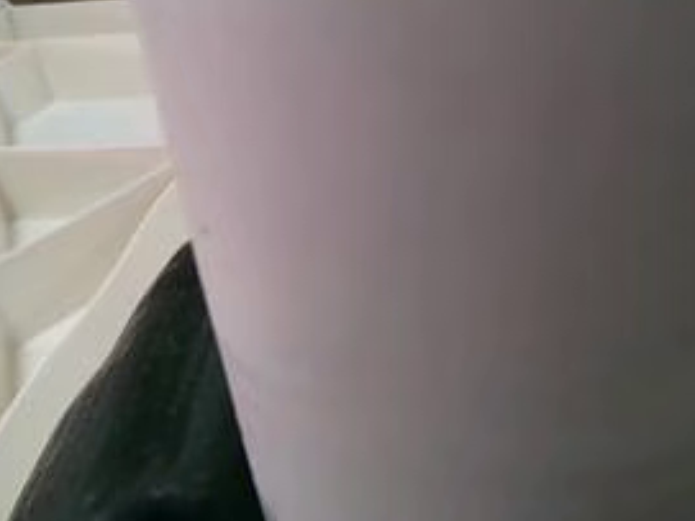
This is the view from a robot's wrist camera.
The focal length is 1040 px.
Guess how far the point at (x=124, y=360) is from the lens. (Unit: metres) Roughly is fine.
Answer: Close to 0.07 m.
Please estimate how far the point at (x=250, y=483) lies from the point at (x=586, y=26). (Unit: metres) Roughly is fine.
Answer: My estimate is 0.03 m.
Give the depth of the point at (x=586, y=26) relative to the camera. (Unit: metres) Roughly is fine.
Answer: Estimated at 0.04 m.
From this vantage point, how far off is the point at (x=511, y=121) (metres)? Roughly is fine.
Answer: Its depth is about 0.05 m.
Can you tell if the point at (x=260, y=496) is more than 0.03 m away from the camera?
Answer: yes
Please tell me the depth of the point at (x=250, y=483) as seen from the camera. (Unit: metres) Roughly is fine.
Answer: Estimated at 0.06 m.
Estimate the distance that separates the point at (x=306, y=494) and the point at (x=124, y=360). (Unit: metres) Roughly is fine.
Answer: I get 0.02 m.
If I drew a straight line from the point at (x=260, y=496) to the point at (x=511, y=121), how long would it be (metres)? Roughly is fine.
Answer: Best guess: 0.03 m.
